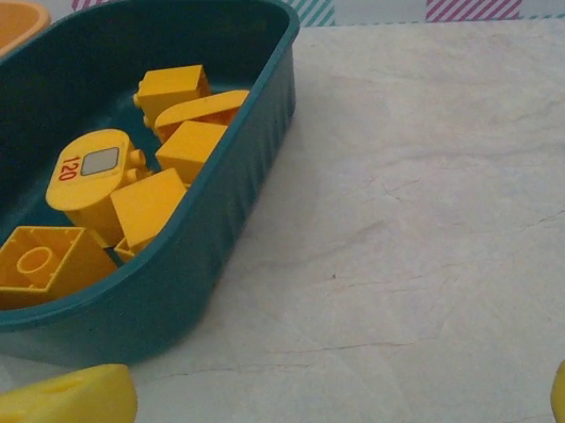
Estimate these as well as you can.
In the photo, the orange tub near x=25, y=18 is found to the left of the gripper.
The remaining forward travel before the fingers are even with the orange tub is two hundred sixty-three millimetres.
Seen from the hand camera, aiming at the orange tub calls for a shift up.
